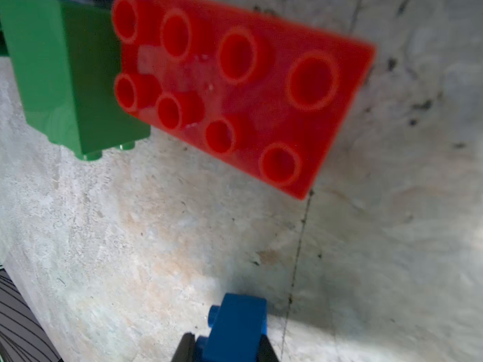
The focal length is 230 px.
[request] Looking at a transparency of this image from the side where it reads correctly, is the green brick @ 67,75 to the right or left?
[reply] left
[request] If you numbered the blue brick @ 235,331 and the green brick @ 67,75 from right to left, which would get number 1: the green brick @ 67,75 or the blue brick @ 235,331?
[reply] the blue brick
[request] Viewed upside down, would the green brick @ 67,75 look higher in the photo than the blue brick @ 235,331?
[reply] no
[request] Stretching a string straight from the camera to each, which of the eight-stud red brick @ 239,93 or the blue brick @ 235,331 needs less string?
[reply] the eight-stud red brick
